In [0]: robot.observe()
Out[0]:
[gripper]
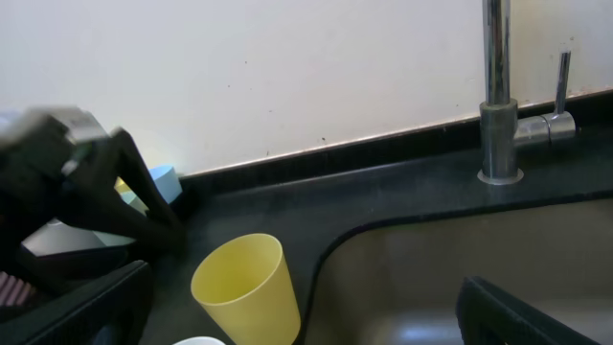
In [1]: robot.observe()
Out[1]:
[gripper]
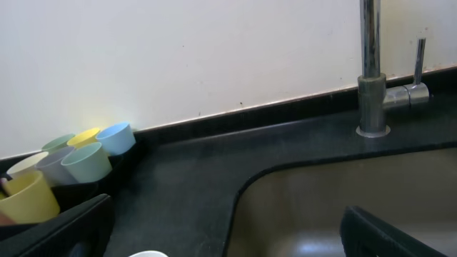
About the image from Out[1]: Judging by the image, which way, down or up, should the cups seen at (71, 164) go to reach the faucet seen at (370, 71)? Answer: up
